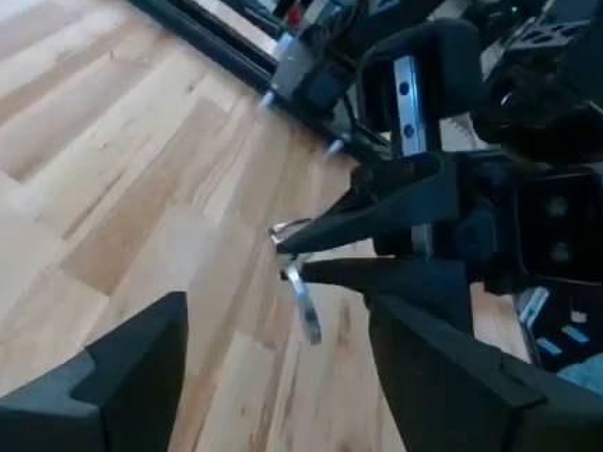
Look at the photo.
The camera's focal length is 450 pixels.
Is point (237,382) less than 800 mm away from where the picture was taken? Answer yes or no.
yes
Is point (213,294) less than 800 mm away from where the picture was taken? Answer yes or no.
yes
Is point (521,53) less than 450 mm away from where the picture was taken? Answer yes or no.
yes
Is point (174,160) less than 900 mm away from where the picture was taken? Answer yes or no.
yes
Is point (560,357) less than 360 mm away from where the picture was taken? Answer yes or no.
no
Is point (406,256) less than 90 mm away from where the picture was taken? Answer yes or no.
no
